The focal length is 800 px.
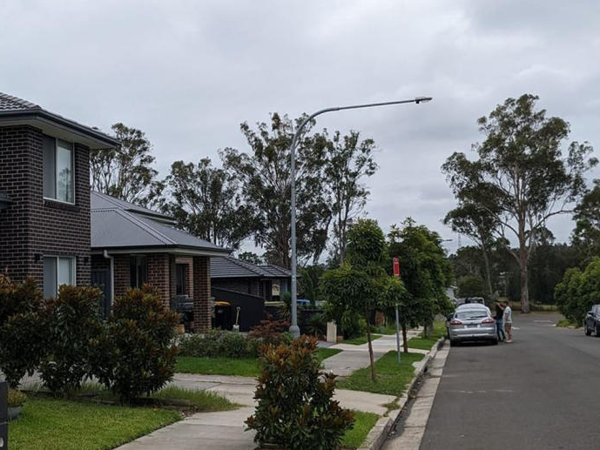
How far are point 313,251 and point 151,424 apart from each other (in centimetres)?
4605

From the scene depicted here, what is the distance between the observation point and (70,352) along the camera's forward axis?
1125 cm

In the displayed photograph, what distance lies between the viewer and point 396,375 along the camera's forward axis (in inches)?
708

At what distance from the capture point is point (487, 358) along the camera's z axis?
24.6 metres

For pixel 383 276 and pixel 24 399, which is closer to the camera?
pixel 24 399

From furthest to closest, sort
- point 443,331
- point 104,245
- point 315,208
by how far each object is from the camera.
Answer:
point 315,208 > point 443,331 > point 104,245

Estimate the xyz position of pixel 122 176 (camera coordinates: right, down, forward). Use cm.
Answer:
(-1257, -345, 5579)

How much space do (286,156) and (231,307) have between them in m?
20.4

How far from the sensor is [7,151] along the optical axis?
16.6m

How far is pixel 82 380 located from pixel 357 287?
5967mm

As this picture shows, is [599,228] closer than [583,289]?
No

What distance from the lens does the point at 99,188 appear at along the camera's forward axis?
55325 mm

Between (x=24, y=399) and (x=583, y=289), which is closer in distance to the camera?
(x=24, y=399)

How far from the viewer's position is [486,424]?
11.7 meters

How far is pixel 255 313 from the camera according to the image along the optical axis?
3285 centimetres

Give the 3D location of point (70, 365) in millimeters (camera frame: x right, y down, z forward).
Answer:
(-3335, 2036, 11393)

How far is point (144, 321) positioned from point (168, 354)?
598 mm

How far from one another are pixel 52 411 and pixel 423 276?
55.7 ft

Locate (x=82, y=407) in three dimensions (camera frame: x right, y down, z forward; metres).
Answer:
(-2.99, 2.51, 10.79)

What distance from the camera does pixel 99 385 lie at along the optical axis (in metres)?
12.9

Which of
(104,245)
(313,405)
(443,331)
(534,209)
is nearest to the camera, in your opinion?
(313,405)

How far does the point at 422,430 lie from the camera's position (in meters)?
11.5

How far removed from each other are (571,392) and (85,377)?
9007 millimetres
